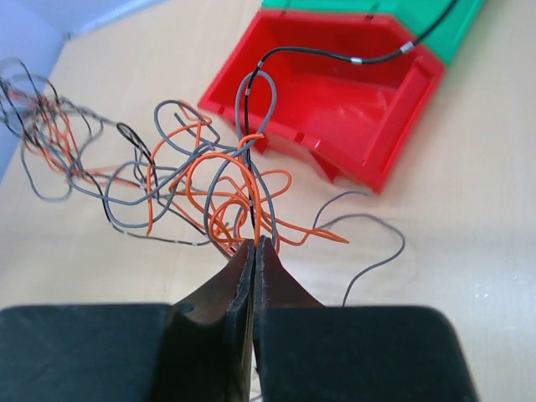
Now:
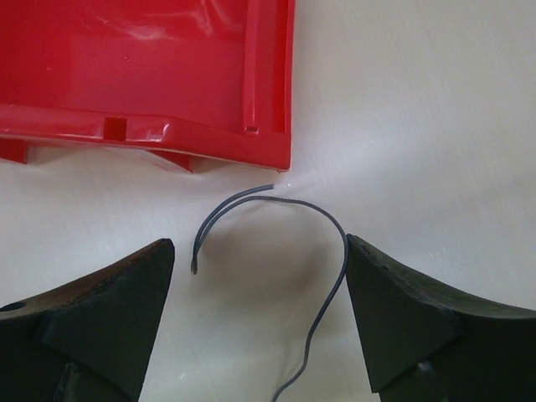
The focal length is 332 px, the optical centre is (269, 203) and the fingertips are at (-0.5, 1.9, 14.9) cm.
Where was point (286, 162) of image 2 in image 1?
[378, 188]
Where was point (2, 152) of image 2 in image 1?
[257, 145]
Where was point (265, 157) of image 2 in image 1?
[364, 178]
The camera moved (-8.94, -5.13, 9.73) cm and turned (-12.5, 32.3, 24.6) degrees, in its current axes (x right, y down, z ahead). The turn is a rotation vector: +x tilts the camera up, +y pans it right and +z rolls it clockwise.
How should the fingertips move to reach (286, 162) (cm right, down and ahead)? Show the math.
Same point in image 1: (378, 188)
Lens distortion: small
Corrected for the turn = (378, 188) rotated by (12.5, -32.3, -24.6) degrees = (158, 110)
Parallax in x = 158 - 286 = -128 px
Pixels from centre = 158 - 269 = -111 px
Depth = (focal length · move right - pixels from centre · move ahead) / parallax = (332 · (-8.94) - (-111) · 9.73) / (-128) = (-2968.08 - (-1080.03)) / (-128) = -1888.05 / (-128) = 14.8 cm
Right of the camera = (x - centre x) · depth / focal length = (286 - 269) · 14.8 / 332 = 0.8 cm
Down from the camera = (y - centre y) · depth / focal length = (162 - 203) · 14.8 / 332 = -1.8 cm
Offset = (right, down, depth) - fingertips = (0.8, -1.8, 14.8) - (-0.5, 1.9, 14.9) = (1.3, -3.7, -0.1) cm
Would closing now pinch that exact spot? no
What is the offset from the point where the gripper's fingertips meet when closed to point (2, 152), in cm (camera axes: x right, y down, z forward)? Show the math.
Same point in image 1: (257, 145)
Lens distortion: small
Corrected for the turn = (257, 145) rotated by (12.5, -32.3, -24.6) degrees = (-15, 105)
Parallax in y = 105 - 152 = -47 px
Pixels from centre = 105 - 203 = -98 px
Depth = (focal length · move down - pixels from centre · move ahead) / parallax = (332 · (-5.13) - (-98) · 9.73) / (-47) = (-1703.16 - (-953.54)) / (-47) = -749.62 / (-47) = 15.9 cm
Right of the camera ≈ -13.0 cm
Down from the camera ≈ -2.5 cm
Offset = (right, down, depth) - fingertips = (-13.0, -2.5, 15.9) - (-0.5, 1.9, 14.9) = (-12.5, -4.4, 1.0) cm
Would closing now pinch that exact spot? no
